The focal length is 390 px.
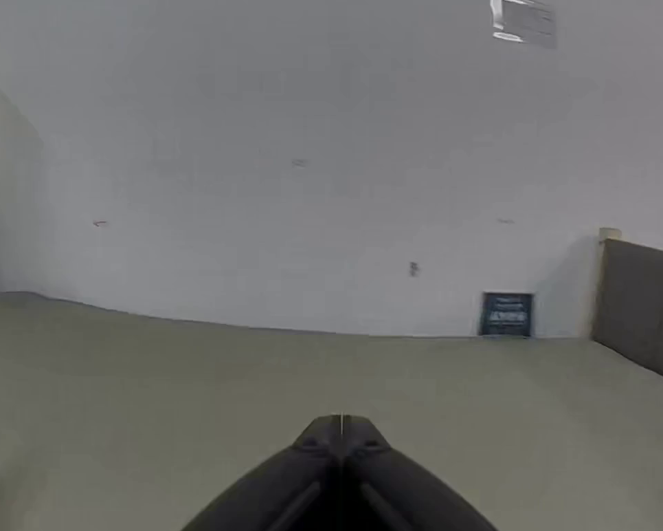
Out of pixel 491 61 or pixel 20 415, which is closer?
pixel 20 415

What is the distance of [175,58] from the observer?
99.6 cm

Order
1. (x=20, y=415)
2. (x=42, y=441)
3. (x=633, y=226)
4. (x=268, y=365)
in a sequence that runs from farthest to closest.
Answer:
(x=633, y=226) → (x=268, y=365) → (x=20, y=415) → (x=42, y=441)

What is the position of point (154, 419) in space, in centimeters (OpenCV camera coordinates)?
(-30.1, 26.3, 59.1)

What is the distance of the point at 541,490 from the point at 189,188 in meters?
1.091

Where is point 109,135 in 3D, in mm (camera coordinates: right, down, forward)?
(-693, -395, 1046)

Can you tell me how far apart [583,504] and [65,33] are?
1.768 meters

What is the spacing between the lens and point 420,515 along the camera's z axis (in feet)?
0.213

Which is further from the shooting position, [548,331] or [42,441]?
[548,331]

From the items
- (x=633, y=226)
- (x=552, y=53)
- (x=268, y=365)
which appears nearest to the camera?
(x=268, y=365)

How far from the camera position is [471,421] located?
0.640m

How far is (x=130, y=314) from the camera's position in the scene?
3.648 feet

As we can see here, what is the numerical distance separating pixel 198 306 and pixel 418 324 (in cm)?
66.0

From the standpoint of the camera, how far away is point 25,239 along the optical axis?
1123mm

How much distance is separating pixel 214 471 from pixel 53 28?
56.83 inches

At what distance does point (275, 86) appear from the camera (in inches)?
39.87

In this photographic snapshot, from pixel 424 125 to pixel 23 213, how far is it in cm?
137.5

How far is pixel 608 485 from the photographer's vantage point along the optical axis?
0.419 meters

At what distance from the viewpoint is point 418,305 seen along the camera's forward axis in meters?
1.124

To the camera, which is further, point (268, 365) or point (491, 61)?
point (491, 61)

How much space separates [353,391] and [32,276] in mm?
1206

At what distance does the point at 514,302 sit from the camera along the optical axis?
1111mm

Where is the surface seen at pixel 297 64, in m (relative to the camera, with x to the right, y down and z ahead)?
(-0.098, -0.559, 0.999)
